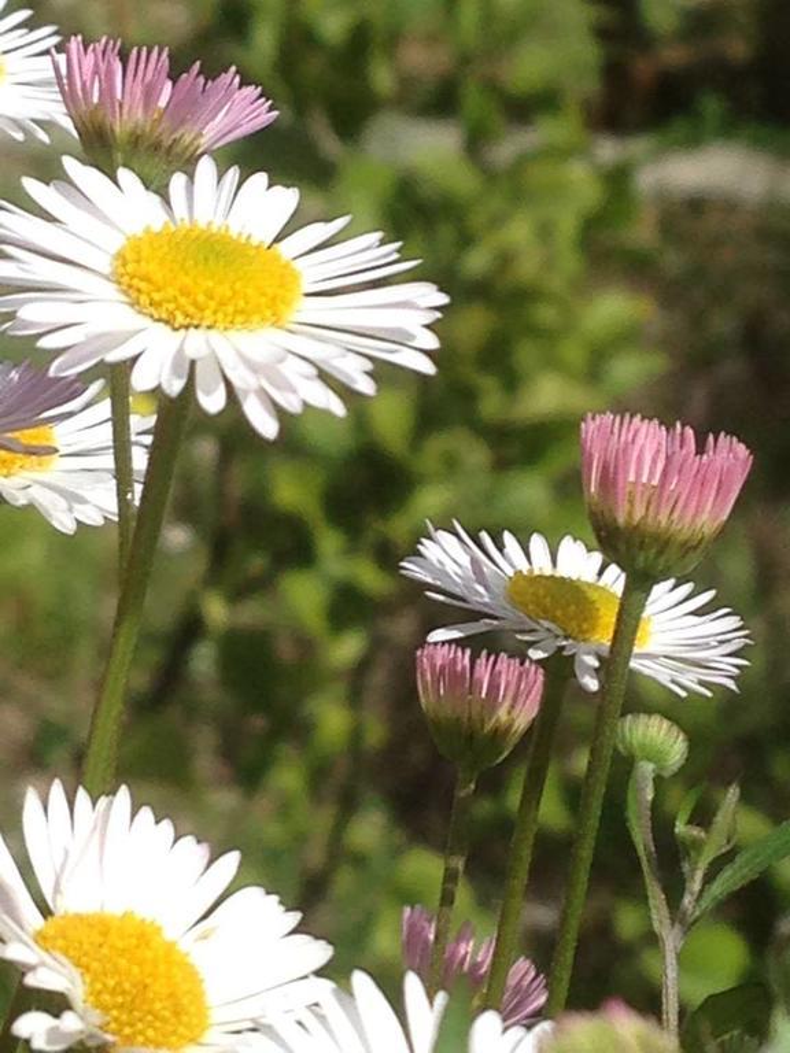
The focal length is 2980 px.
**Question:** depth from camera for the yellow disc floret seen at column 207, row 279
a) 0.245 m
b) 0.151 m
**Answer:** b) 0.151 m

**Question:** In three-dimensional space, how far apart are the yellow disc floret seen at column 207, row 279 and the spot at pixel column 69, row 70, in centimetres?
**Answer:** 1.4 cm

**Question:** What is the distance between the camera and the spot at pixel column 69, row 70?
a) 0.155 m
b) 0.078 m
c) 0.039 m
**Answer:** a) 0.155 m

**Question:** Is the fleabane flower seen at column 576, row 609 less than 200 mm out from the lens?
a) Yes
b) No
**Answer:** a) Yes

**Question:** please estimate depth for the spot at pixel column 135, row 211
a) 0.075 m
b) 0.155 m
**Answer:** b) 0.155 m

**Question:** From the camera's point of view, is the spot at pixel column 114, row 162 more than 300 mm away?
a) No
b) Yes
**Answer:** a) No

